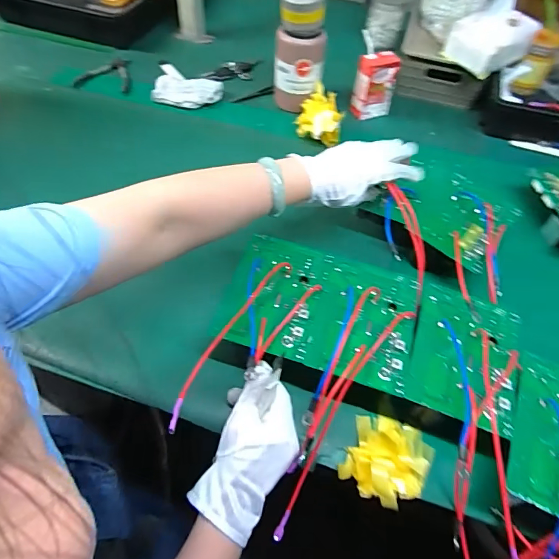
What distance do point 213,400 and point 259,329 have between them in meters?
0.097

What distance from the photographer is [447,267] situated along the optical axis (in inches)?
21.91

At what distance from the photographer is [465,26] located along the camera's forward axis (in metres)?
0.728

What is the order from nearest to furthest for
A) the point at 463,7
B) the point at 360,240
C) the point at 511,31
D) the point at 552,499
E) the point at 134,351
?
the point at 552,499, the point at 134,351, the point at 360,240, the point at 511,31, the point at 463,7

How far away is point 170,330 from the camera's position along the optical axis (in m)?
0.498

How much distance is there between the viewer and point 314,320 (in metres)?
0.456

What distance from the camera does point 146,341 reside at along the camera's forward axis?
48.7 centimetres

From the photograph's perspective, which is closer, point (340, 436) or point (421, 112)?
point (340, 436)

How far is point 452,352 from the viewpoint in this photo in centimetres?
44.4

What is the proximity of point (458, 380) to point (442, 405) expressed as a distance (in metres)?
0.036

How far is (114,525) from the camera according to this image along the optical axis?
18.61 inches

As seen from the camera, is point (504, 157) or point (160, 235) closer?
point (160, 235)

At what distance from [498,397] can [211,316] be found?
13.11 inches

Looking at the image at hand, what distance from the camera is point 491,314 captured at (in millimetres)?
475

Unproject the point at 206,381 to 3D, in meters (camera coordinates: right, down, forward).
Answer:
(-0.084, 0.118, 0.465)

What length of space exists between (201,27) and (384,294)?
80.6cm

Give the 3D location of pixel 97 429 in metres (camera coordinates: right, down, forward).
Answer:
(-0.246, 0.203, 0.547)

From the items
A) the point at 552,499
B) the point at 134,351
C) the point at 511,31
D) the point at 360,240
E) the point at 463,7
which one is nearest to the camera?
the point at 552,499

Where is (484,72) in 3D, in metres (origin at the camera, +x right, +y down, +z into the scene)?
(0.372, -0.376, 0.734)

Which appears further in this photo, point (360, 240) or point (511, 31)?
point (511, 31)

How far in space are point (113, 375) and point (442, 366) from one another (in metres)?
0.364

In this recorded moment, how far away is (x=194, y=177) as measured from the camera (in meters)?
0.411

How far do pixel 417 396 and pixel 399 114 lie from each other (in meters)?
0.622
